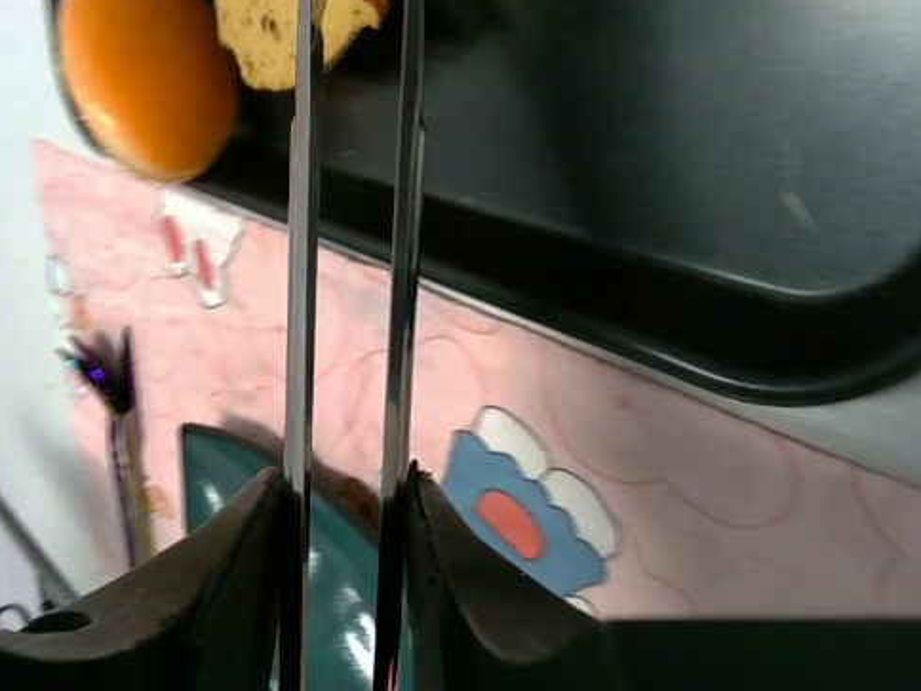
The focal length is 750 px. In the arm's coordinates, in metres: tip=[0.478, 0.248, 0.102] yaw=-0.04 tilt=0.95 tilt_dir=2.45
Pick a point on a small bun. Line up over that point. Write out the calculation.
Small bun: at (147, 71)
Where the gripper would land: (578, 392)
Error right in the picture ≈ -0.138 m
Error up in the picture ≈ 0.082 m
Picture right, in the arm's axes = (cos(yaw), sin(yaw)) = (cos(-0.04), sin(-0.04)) = (0.999, -0.040)
Picture up, in the arm's axes = (-sin(yaw), cos(yaw)) = (0.040, 0.999)
Move = error right * picture right + error up * picture up = -0.138 * (0.999, -0.040) + 0.082 * (0.040, 0.999) = (-0.135, 0.087) m
Target = tip + move = (0.478, 0.248) + (-0.135, 0.087) = (0.343, 0.335) m
Length of the move = sqrt((-0.135)^2 + 0.087^2) = 0.161 m
Already lined up (within 0.02 m)? 0.161 >= 0.02, so no
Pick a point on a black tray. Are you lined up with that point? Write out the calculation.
Black tray: at (706, 147)
Where the gripper would land: (578, 392)
Error right in the picture ≈ 0.026 m
Error up in the picture ≈ 0.064 m
Picture right, in the arm's axes = (cos(yaw), sin(yaw)) = (cos(-0.04), sin(-0.04)) = (0.999, -0.040)
Picture up, in the arm's axes = (-sin(yaw), cos(yaw)) = (0.040, 0.999)
Move = error right * picture right + error up * picture up = 0.026 * (0.999, -0.040) + 0.064 * (0.040, 0.999) = (0.029, 0.063) m
Target = tip + move = (0.478, 0.248) + (0.029, 0.063) = (0.507, 0.311) m
Length of the move = sqrt(0.029^2 + 0.063^2) = 0.069 m
Lined up (within 0.02 m)? 0.069 >= 0.02, so no
